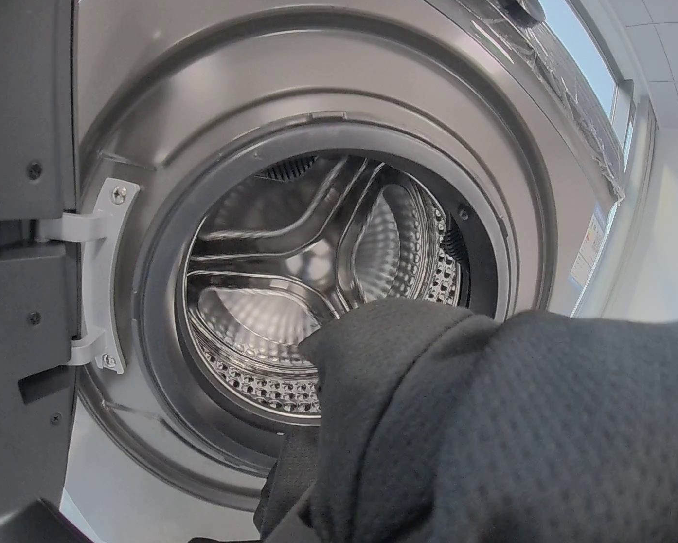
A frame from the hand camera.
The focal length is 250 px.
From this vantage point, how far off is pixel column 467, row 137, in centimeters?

About 17.2 cm.

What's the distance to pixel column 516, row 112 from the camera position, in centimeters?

Somewhere near 16.4 cm.

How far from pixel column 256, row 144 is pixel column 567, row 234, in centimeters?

I'd say 31.7 cm.

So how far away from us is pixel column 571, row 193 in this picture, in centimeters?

Roughly 20.1 cm.

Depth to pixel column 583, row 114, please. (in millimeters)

It's about 171 mm away.

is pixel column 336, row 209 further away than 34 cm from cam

Yes.

